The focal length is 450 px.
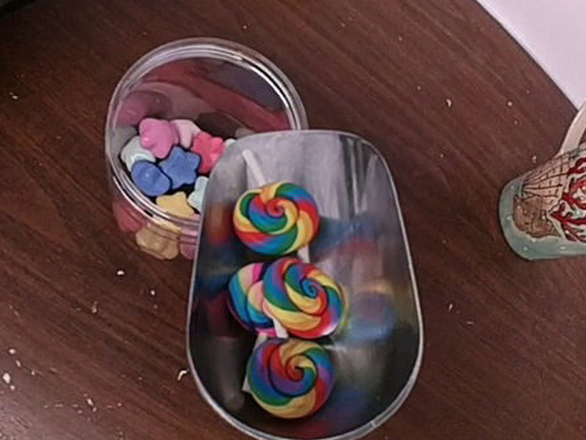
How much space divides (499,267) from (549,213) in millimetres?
66

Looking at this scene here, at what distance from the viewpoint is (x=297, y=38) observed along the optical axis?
318 mm

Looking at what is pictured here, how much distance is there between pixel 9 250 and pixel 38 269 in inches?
0.83

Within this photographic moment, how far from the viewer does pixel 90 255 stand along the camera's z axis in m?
0.234

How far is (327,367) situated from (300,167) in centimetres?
6.8

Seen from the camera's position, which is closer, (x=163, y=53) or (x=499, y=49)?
(x=163, y=53)

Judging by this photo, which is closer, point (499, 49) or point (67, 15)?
point (67, 15)

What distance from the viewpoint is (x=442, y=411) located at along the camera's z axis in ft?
0.960

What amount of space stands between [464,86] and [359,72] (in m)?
0.114

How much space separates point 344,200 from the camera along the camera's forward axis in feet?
0.461

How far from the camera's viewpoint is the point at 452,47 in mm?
382

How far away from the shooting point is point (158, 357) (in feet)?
0.772

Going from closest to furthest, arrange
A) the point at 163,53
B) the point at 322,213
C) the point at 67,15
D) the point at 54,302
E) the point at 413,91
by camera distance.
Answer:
1. the point at 322,213
2. the point at 163,53
3. the point at 54,302
4. the point at 67,15
5. the point at 413,91

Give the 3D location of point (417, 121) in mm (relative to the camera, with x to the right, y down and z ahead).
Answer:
(99, -79, 341)

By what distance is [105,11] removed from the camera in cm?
26.7

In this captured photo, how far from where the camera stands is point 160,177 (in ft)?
0.768

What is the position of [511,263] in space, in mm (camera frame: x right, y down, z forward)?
(187, 37, 348)

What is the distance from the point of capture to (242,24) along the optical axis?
0.303 metres

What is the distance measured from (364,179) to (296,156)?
2.6cm

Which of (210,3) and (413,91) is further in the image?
(413,91)

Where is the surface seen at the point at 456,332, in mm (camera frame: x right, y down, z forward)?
(123, 84, 312)

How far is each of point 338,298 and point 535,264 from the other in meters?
0.313

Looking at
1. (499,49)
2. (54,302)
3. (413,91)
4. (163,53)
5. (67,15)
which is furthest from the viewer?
(499,49)
